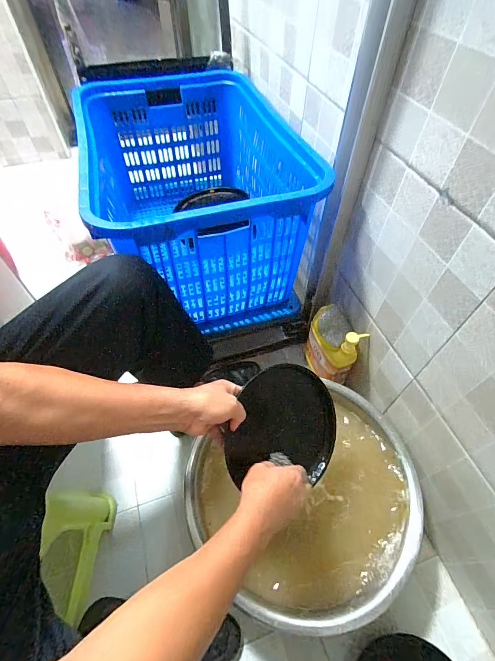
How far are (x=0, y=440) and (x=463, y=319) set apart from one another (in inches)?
24.73

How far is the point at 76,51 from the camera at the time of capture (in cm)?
84.9

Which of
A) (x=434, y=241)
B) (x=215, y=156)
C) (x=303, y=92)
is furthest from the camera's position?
(x=215, y=156)

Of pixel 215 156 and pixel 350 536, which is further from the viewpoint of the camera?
pixel 215 156

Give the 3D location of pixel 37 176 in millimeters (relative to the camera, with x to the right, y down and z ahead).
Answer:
(-1039, -762, 1628)

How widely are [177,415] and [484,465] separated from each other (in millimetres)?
480

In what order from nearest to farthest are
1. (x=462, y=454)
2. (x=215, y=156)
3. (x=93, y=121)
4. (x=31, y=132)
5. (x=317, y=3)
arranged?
(x=462, y=454) < (x=317, y=3) < (x=93, y=121) < (x=215, y=156) < (x=31, y=132)

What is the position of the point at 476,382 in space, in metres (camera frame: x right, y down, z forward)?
(0.345, 0.078, 0.495)

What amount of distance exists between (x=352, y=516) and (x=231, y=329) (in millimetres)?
492

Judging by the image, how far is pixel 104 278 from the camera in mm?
501

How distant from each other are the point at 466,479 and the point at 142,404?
21.43 inches

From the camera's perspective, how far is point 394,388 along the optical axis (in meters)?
0.69

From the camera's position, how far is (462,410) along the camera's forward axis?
1.762 ft

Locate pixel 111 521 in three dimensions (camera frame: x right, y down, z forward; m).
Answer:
(-0.298, 0.419, 0.722)

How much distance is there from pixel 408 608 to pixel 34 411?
76.0cm

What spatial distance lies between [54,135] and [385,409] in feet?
5.96

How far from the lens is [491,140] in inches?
15.09

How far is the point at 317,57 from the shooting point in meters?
0.67

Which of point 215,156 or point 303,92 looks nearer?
point 303,92

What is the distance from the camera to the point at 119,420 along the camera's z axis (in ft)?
1.41

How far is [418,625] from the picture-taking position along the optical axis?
24.74 inches

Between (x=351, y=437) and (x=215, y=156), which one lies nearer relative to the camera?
(x=351, y=437)

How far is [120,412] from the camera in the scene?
426 mm
